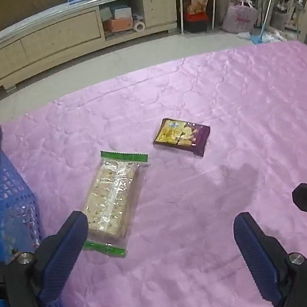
Width-wise, the long cracker packet seen at (x=113, y=196) comes in at 59 mm.
The physical length of the small purple snack pouch seen at (x=181, y=136) comes to roughly 68 mm.
Looking at the small purple snack pouch seen at (x=181, y=136) and the long cracker packet seen at (x=113, y=196), the one further back is the small purple snack pouch.
